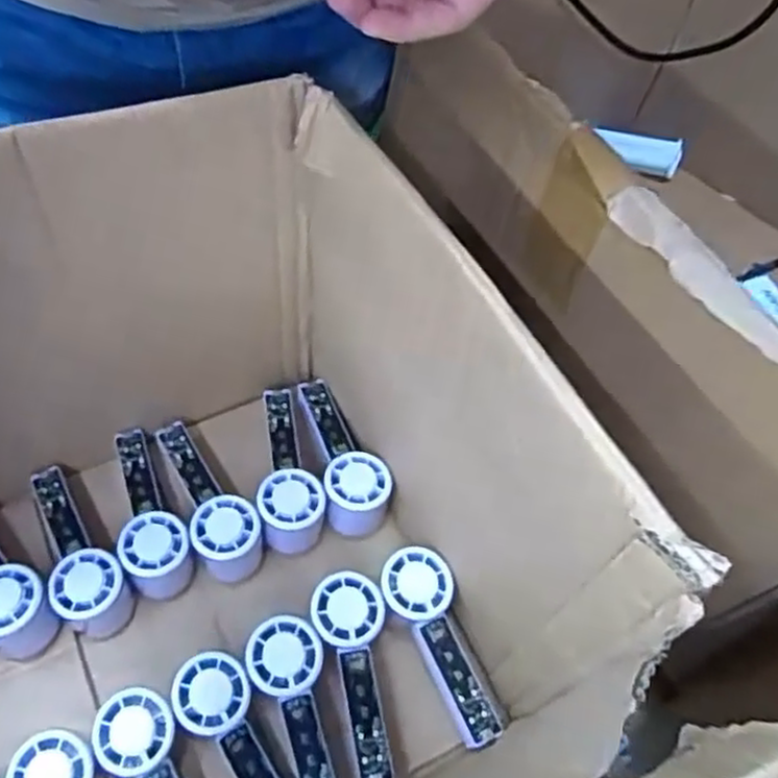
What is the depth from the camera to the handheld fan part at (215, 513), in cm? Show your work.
Opposite edges: (180, 421), (236, 583)
Actual size parallel to the image plane ≈ 15.0 cm
Size in pixels = sqrt((236 - 180)^2 + (583 - 421)^2) = 171 px
Focal length ≈ 740 px
Distance from the camera = focal length * actual size / size in pixels = 740 * 15.0 / 171 = 64.9 cm
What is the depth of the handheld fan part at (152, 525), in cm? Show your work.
Opposite edges: (117, 436), (183, 592)
Actual size parallel to the image plane ≈ 14.8 cm
Size in pixels = sqrt((183 - 117)^2 + (592 - 436)^2) = 169 px
Distance from the camera = focal length * actual size / size in pixels = 740 * 14.8 / 169 = 64.8 cm
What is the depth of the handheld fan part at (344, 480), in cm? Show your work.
Opposite edges: (323, 380), (362, 537)
Actual size parallel to the image plane ≈ 14.8 cm
Size in pixels = sqrt((362 - 323)^2 + (537 - 380)^2) = 162 px
Distance from the camera = focal length * actual size / size in pixels = 740 * 14.8 / 162 = 67.6 cm
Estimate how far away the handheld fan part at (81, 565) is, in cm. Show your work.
Opposite edges: (33, 474), (110, 636)
Actual size parallel to the image plane ≈ 15.0 cm
Size in pixels = sqrt((110 - 33)^2 + (636 - 474)^2) = 179 px
Distance from the camera = focal length * actual size / size in pixels = 740 * 15.0 / 179 = 62.0 cm
